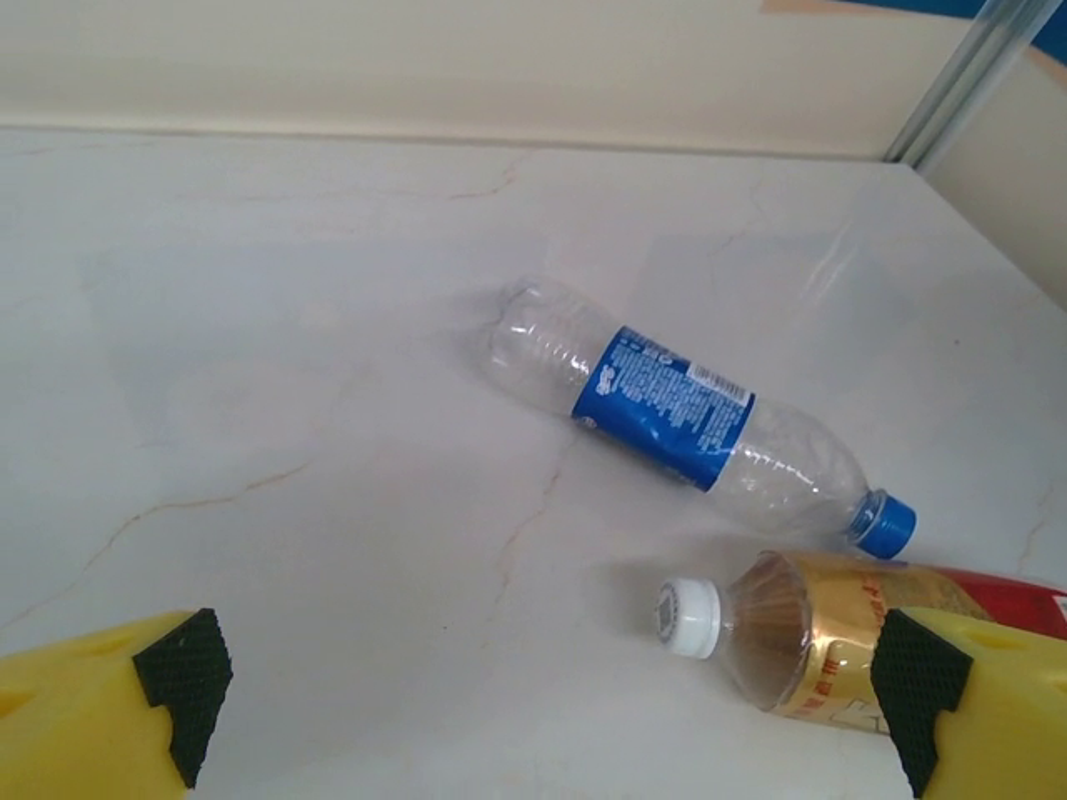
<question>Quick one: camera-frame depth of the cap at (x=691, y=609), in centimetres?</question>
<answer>25.1</answer>
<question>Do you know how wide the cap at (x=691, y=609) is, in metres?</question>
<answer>0.026</answer>
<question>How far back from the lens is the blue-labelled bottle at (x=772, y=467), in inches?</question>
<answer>12.0</answer>
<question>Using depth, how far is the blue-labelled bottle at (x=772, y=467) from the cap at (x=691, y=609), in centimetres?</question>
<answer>8.9</answer>
